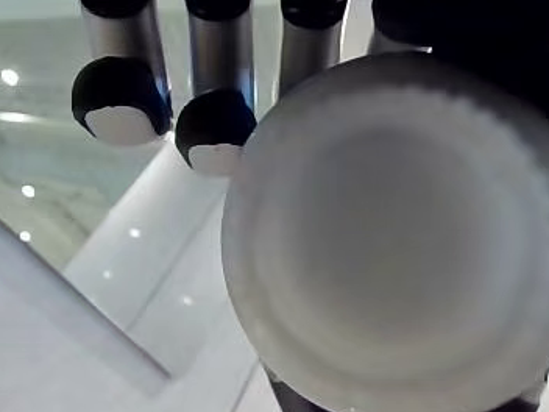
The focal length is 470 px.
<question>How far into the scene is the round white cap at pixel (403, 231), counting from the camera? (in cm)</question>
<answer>7.6 cm</answer>
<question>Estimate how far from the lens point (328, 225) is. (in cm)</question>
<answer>7.8 cm</answer>
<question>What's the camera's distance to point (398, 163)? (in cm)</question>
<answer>7.4 cm</answer>
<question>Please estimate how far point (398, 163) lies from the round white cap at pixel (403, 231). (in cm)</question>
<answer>1.1 cm</answer>
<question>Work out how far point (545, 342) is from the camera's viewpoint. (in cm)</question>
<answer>7.3 cm</answer>
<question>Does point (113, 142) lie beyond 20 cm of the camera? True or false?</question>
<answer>False</answer>
